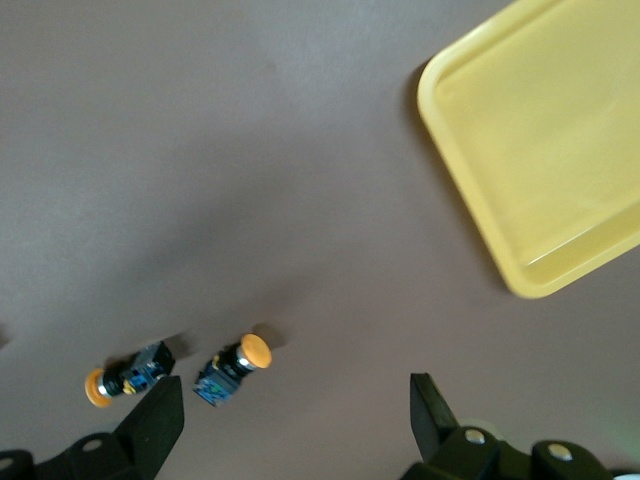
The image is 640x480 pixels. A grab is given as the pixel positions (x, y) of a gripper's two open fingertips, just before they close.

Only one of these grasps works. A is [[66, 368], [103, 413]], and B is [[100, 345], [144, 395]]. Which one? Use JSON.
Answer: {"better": "B", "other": "misses"}

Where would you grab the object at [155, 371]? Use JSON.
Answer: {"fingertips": [[118, 344], [154, 391]]}

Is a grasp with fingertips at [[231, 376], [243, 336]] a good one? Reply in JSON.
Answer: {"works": false, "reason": "too_narrow"}

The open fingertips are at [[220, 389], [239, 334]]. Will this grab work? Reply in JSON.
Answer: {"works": false, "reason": "too_narrow"}

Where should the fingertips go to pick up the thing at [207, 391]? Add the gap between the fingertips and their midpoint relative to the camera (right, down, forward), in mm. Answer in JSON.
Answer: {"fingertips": [[212, 345], [251, 377]], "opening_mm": 57, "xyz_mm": [-96, 129, 413]}

